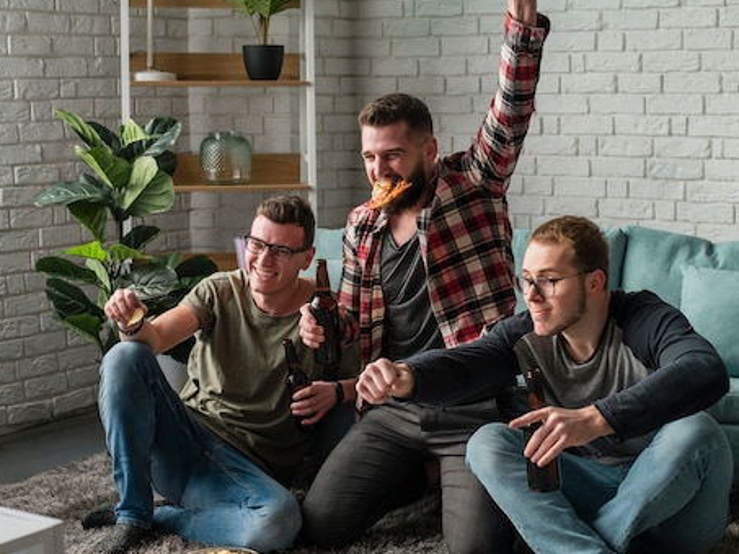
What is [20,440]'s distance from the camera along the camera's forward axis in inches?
202

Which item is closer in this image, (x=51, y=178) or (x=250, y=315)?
(x=250, y=315)

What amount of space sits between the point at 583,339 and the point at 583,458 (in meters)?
0.31

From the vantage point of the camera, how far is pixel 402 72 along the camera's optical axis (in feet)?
20.1

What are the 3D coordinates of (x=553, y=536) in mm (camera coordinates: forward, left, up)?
(3274, -436, -615)

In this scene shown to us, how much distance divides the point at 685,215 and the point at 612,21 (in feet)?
2.74

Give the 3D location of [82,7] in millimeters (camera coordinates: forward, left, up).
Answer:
(5421, 1123, 1056)

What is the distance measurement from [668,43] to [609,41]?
0.25m

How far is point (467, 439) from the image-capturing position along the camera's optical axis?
366 centimetres

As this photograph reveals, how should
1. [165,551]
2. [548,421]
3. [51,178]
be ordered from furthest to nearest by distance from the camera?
1. [51,178]
2. [165,551]
3. [548,421]

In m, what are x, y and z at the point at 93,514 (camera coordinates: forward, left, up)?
(3.93, 0.78, -0.67)

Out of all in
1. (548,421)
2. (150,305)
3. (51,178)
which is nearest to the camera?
(548,421)

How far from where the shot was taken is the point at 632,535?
10.7ft

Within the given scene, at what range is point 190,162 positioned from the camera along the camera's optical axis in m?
5.40

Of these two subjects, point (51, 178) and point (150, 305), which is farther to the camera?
point (51, 178)

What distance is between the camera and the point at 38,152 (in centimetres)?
531

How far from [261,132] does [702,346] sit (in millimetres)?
3067

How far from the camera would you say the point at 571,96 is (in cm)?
569

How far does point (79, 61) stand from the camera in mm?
5440

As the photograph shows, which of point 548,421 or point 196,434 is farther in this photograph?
point 196,434

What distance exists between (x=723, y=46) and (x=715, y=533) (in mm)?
2448

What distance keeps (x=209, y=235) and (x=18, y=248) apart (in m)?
0.99

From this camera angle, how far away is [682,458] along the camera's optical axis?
324 centimetres
